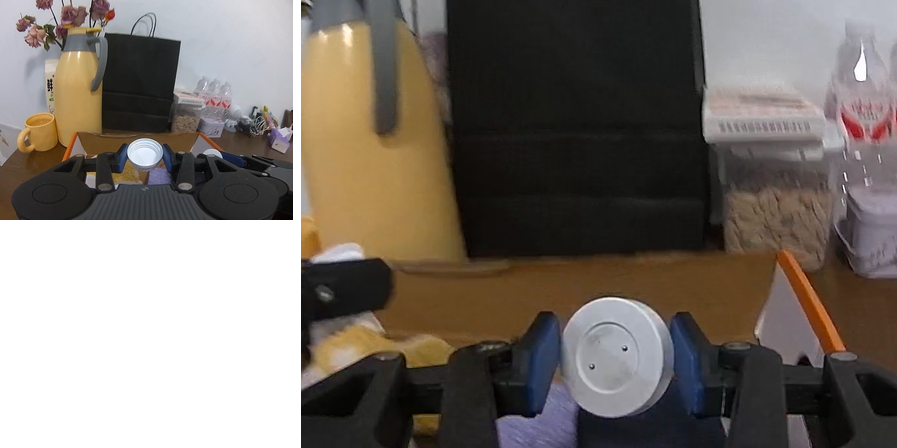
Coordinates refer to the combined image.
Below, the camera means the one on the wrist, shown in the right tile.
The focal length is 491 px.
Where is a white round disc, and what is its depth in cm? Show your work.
Pixel: (616, 366)
Edge pixels: (617, 298), (617, 418)
Size in pixels = 418 - 298 = 120 px
Real size ≈ 3.3 cm
Depth = focal length · real size / size in pixels = 491 · 3.3 / 120 = 13.5 cm
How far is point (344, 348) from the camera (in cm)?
24.8
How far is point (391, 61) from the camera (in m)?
0.31
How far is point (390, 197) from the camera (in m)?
0.37
